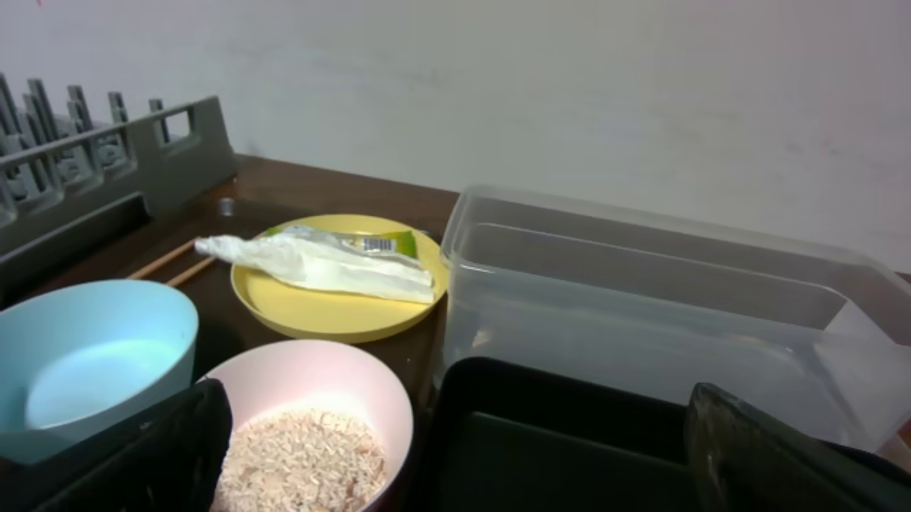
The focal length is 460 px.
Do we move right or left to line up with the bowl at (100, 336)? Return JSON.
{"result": "left"}

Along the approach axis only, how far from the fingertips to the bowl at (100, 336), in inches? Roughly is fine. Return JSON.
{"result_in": 7}

